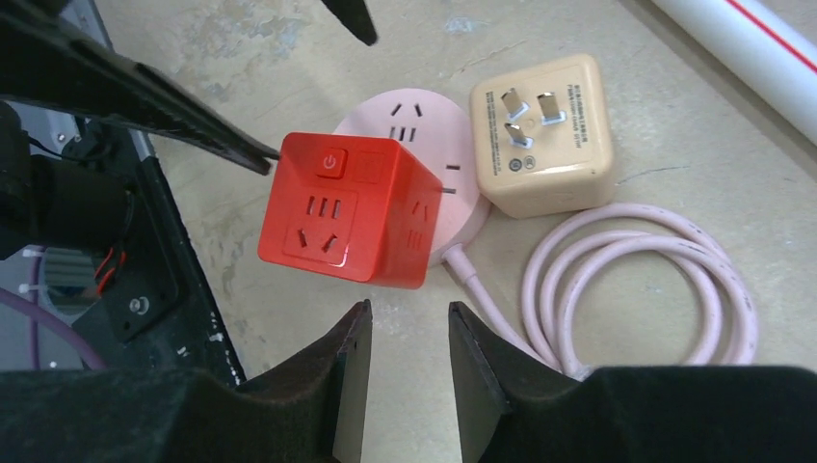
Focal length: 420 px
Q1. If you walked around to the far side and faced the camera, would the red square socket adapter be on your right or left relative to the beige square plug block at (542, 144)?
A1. right

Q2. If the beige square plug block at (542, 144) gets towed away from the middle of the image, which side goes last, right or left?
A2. left

